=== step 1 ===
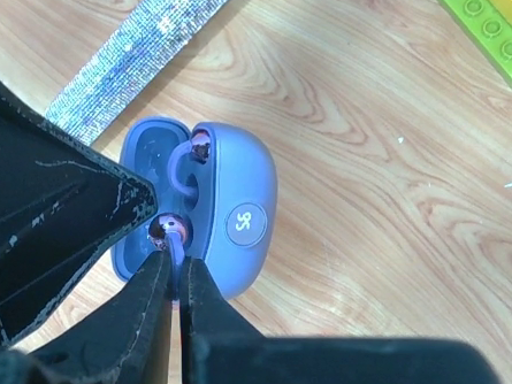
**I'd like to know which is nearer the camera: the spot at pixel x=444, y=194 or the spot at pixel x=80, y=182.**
spot at pixel x=80, y=182

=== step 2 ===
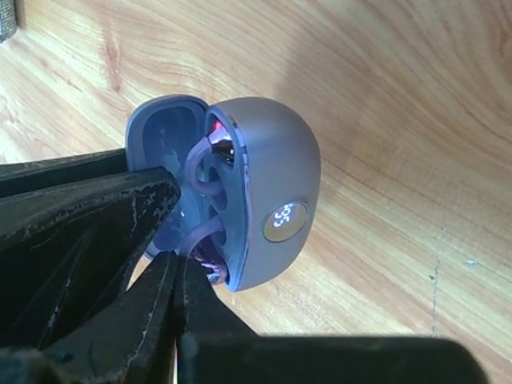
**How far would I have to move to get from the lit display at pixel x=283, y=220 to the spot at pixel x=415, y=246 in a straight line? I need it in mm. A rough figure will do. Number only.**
44

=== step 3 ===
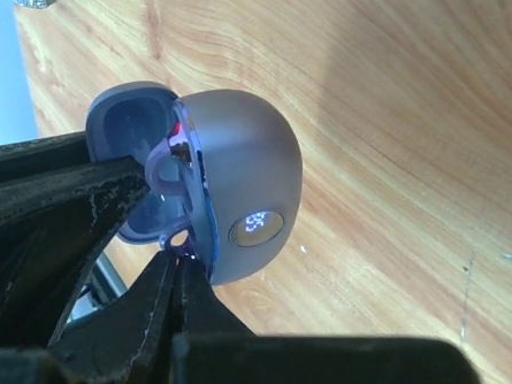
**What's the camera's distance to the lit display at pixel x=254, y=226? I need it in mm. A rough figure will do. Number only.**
130

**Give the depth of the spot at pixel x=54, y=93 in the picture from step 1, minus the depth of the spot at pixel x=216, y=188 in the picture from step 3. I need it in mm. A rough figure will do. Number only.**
247

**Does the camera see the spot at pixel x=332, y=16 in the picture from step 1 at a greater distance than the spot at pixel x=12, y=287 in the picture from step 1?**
Yes

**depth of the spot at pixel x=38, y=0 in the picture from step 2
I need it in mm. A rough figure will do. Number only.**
306

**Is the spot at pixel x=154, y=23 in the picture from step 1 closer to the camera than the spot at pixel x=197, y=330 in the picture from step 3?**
No

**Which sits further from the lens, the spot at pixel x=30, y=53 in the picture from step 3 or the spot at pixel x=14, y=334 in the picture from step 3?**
spot at pixel x=30, y=53 in the picture from step 3

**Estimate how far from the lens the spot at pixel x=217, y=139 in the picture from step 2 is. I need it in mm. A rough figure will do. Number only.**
134

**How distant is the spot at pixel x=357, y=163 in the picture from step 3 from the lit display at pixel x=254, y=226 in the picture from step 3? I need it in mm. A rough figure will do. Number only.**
58

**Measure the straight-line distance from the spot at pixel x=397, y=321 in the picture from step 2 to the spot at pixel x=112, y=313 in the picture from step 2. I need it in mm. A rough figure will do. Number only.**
111

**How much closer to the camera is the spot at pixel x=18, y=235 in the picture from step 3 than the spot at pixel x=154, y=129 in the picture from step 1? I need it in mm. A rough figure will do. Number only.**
64

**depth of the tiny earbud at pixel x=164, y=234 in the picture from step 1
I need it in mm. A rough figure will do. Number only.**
158

